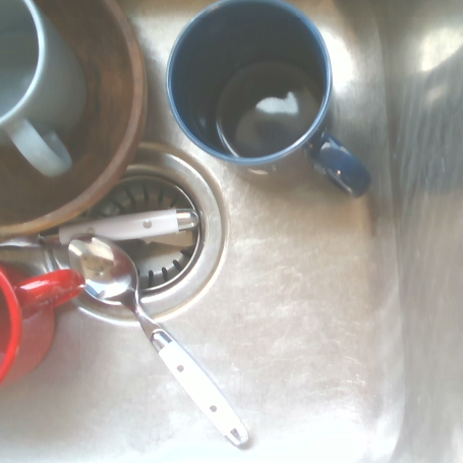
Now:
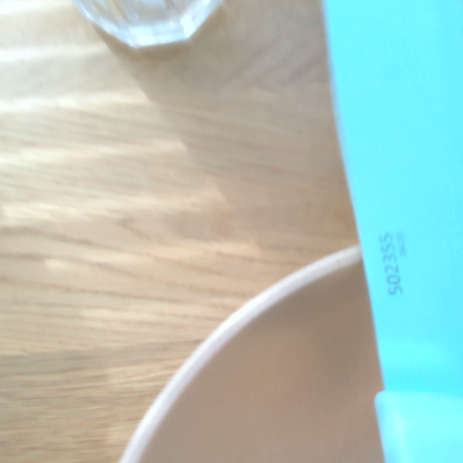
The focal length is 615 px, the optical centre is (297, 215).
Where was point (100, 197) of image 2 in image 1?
out of view
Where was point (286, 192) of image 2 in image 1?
out of view
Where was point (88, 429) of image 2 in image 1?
out of view
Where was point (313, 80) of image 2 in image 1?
out of view
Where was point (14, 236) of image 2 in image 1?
out of view
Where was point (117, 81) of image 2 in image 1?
out of view
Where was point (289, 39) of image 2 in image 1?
out of view
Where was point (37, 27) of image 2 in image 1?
out of view
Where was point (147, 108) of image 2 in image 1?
out of view
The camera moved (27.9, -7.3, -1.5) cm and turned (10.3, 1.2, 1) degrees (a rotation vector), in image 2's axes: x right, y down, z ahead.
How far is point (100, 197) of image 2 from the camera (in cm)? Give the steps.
Same point in image 1: out of view, so can't triangulate
Depth by eye ~ 24.2 cm
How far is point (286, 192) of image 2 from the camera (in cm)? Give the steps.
Same point in image 1: out of view, so can't triangulate
Depth by eye ~ 24.3 cm
